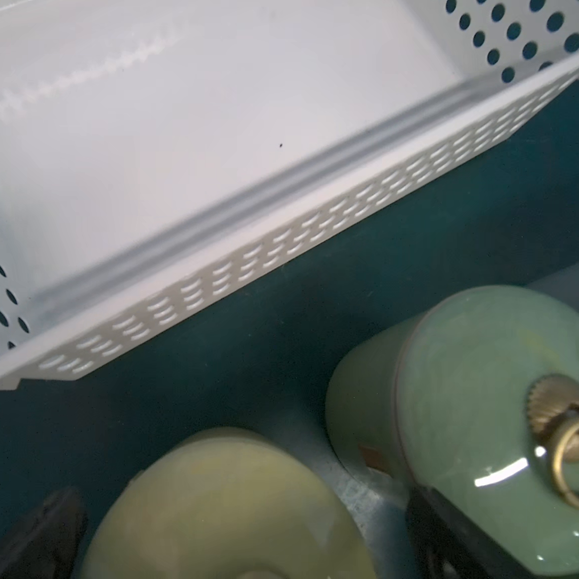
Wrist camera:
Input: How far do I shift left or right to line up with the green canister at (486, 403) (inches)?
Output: right 2.7 inches
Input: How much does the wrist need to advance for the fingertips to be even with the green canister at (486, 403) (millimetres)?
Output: approx. 11 millimetres
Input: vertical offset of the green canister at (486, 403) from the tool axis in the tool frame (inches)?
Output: up 0.8 inches
